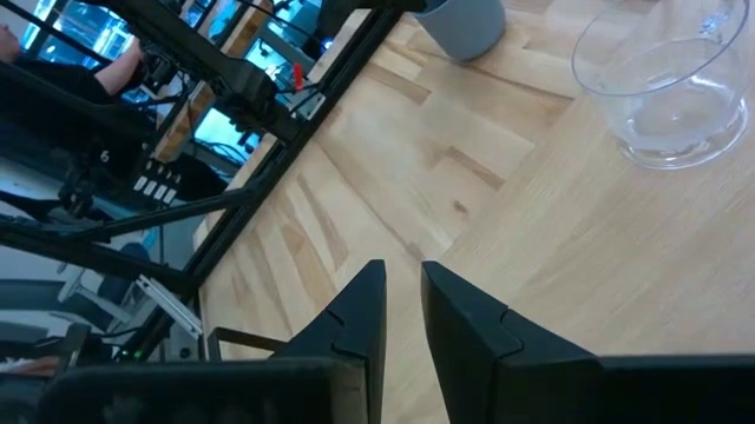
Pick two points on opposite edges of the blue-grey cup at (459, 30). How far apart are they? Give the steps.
Actual size ≈ 8.8 cm
Edges: (427, 30), (503, 30)
Size in pixels = 503 - 427 = 76 px
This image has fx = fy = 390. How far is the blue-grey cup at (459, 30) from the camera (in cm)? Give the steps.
Distance = focal length × actual size / size in pixels = 390 × 8.8 / 76 = 45.2 cm
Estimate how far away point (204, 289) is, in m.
0.728
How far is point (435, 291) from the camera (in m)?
0.091
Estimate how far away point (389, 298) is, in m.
0.409
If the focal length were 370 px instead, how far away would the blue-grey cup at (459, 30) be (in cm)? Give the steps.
Distance = focal length × actual size / size in pixels = 370 × 8.8 / 76 = 42.8 cm
